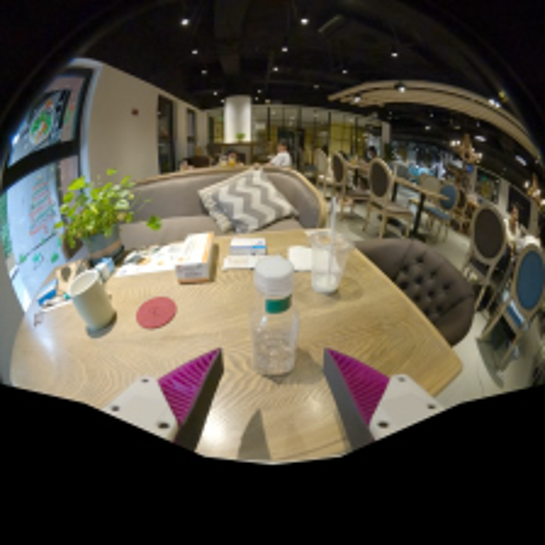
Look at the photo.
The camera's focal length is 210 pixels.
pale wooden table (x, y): x=366, y=341
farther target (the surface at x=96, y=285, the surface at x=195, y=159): the surface at x=195, y=159
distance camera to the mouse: mouse not found
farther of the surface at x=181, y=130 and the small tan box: the surface at x=181, y=130
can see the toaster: no
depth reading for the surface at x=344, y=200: 2.857 meters
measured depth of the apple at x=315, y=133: no apple in view
